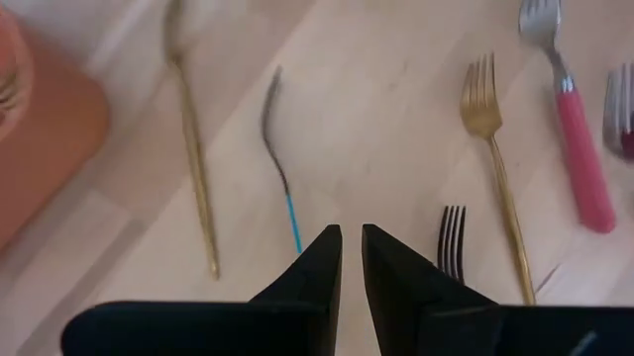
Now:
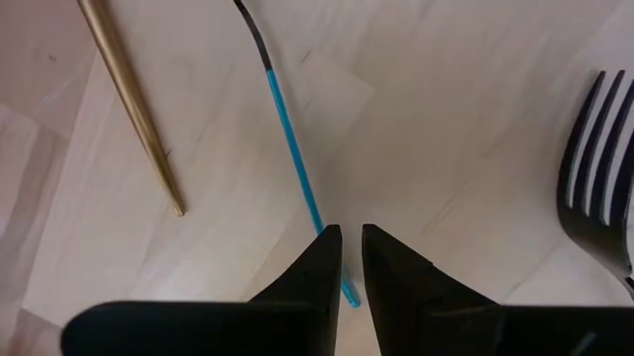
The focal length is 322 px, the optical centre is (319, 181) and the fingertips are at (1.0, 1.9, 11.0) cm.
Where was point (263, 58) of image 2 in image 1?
[285, 189]
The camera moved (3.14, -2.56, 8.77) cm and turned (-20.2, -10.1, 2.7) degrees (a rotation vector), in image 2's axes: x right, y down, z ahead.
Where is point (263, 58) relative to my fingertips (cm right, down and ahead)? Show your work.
In image 1: (285, 189)
Lens distortion: small
Corrected for the turn = (285, 189) rotated by (20.2, 10.1, -2.7) degrees = (340, 72)
Disparity in x = 340 - 263 = 77 px
Pixels from centre = 340 - 319 = 21 px
Depth = (focal length × move right - pixels from centre × move ahead) / disparity = (322 × 3.14 - 21 × 8.77) / 77 = (1011.08 - 184.17) / 77 = 826.91 / 77 = 10.7 cm
Right of the camera = (x - centre x) × depth / focal length = (263 - 319) × 10.7 / 322 = -1.9 cm
Down from the camera = (y - centre y) × depth / focal length = (58 - 181) × 10.7 / 322 = -4.1 cm
From the fingertips = (right, down, depth) - fingertips = (-1.9, -4.1, 10.7) - (1.0, 1.9, 11.0) = (-2.9, -6.0, -0.3) cm
Between the fingers? no
